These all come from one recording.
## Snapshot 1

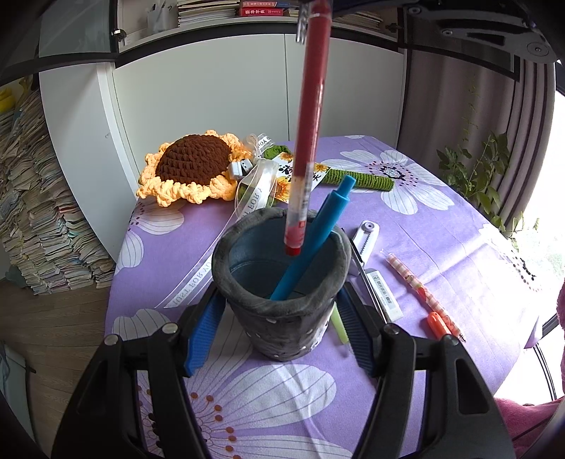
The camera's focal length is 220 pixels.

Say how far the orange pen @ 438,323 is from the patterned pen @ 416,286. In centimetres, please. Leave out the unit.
4.8
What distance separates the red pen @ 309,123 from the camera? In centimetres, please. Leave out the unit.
7.4
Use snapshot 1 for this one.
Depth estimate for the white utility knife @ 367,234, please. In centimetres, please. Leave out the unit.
23.4
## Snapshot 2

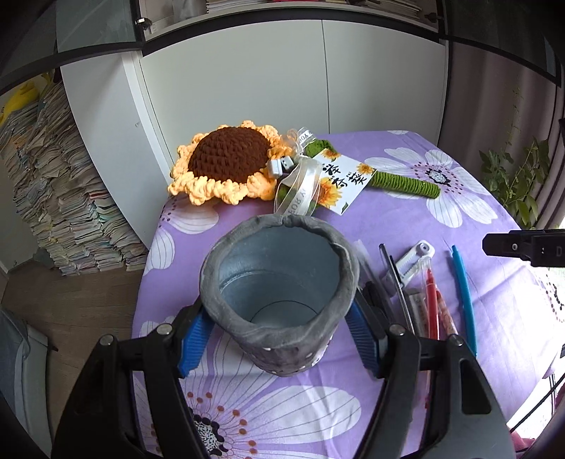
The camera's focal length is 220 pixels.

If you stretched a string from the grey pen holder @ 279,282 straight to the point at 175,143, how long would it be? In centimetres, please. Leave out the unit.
62.8
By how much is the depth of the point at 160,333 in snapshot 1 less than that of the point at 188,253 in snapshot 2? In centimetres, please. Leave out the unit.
18.3
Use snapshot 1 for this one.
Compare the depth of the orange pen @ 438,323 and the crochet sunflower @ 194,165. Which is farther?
crochet sunflower
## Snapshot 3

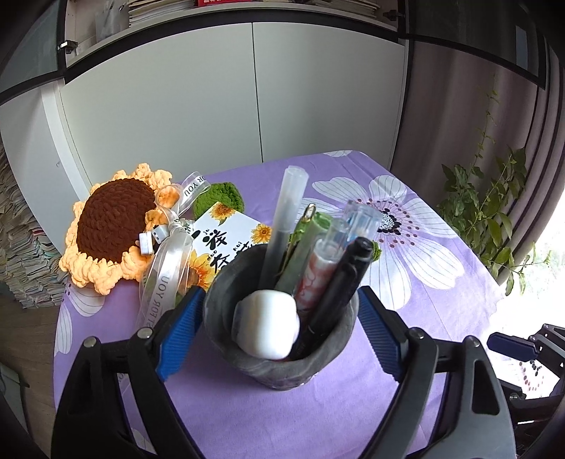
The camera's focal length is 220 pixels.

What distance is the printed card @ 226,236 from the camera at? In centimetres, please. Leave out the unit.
21.4
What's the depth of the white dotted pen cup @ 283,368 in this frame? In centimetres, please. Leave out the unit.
7.2
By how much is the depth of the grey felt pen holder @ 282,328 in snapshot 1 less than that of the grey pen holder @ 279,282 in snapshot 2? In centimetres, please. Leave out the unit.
4.1
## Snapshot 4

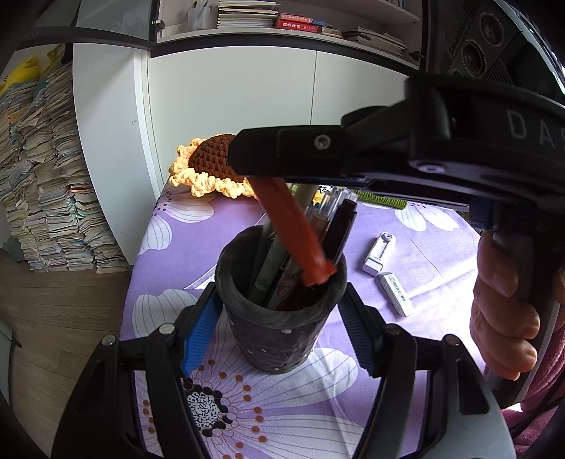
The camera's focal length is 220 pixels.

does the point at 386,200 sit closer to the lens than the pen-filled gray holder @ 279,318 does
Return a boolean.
False
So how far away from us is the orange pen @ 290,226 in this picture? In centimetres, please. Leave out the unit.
8.0
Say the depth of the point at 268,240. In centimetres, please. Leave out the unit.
11.4
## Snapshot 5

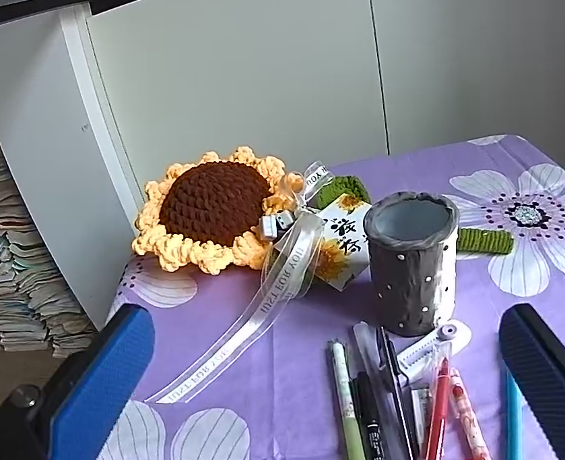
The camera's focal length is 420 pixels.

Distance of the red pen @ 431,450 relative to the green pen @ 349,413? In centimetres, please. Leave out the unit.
6.6
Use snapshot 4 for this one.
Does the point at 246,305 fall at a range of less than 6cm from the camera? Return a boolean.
False
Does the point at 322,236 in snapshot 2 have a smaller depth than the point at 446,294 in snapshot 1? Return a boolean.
True
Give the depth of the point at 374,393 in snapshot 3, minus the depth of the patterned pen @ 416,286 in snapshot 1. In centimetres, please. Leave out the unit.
-5.8
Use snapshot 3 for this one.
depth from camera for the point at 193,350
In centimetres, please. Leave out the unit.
15.8
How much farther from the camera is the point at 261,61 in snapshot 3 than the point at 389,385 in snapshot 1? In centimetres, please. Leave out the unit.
36.3
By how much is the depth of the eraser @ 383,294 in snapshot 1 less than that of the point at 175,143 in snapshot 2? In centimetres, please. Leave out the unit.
39.4
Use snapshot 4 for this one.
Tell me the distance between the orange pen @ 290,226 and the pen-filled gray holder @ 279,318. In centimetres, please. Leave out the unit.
4.1
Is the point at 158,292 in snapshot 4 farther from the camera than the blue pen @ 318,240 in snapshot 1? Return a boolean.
True
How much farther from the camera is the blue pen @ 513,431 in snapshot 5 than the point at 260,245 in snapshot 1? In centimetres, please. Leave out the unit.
8.9
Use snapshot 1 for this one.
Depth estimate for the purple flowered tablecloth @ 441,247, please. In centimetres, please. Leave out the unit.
22.7
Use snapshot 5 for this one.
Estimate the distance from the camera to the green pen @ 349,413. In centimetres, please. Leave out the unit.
26.9
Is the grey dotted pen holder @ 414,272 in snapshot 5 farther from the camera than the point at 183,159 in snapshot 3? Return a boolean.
False
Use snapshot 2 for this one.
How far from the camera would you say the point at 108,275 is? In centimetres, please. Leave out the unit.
87.4
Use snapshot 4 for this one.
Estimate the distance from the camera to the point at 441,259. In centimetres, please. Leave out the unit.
25.4
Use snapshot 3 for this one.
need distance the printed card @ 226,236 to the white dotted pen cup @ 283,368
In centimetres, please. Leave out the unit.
16.0
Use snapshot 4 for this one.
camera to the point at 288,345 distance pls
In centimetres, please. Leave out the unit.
10.1
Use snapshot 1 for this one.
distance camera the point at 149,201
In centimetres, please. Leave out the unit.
32.8
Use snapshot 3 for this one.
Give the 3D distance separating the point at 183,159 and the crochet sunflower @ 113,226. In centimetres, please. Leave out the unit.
38.4
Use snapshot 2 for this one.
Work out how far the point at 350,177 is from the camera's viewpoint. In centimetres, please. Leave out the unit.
27.4
